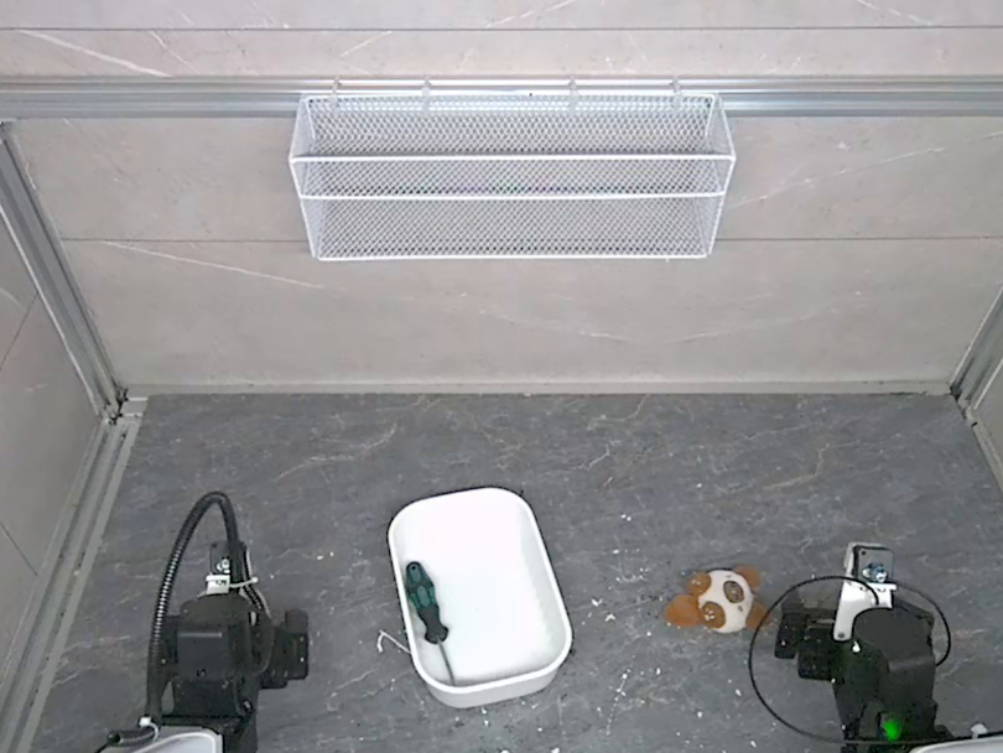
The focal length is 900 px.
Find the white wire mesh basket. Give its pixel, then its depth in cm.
(368, 185), 90.0 cm
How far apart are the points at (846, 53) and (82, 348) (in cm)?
96.6
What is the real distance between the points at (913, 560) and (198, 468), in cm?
88.2
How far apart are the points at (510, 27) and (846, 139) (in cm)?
39.1
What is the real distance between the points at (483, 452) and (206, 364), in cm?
40.2
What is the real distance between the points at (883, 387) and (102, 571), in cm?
105.4
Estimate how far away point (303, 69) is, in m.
0.921
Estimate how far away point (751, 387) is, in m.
1.253
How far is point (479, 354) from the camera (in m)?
1.223
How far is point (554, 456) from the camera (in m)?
1.156
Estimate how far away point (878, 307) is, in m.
1.175
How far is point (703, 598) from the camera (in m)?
0.995
